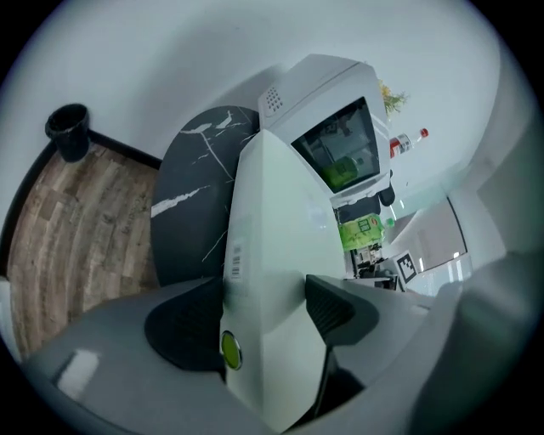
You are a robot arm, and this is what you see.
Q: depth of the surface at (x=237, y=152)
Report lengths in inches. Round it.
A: About 8 inches.
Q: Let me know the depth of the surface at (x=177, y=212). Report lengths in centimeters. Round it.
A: The depth is 10 centimeters.
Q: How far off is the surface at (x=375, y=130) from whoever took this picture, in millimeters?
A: It's 197 millimeters away.
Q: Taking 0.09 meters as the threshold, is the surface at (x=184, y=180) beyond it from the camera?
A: yes
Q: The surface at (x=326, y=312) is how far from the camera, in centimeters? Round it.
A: About 6 centimeters from the camera.
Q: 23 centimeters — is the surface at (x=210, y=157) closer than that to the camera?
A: yes
